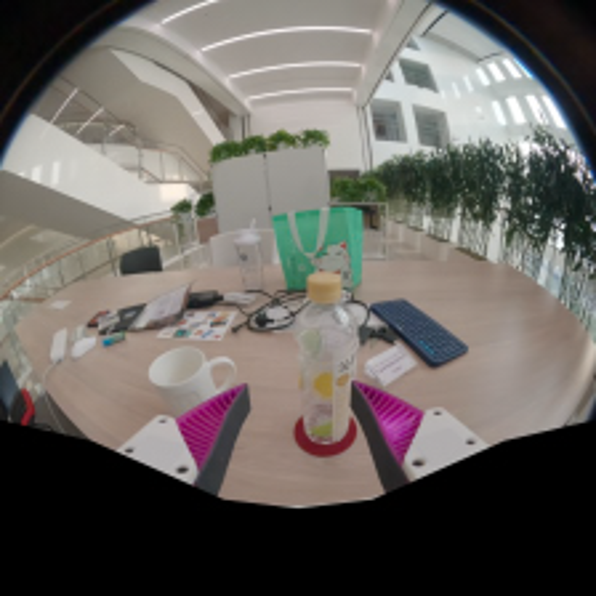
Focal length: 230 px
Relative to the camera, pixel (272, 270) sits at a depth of 1.013 metres.
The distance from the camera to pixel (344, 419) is 0.249 metres.
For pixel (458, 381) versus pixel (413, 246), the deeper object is pixel (413, 246).
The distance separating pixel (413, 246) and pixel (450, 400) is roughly 4.380 metres.
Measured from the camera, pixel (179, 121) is 4.289 metres away.
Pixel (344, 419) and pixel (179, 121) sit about 7.207 metres from each other.
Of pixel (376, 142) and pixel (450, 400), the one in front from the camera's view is pixel (450, 400).
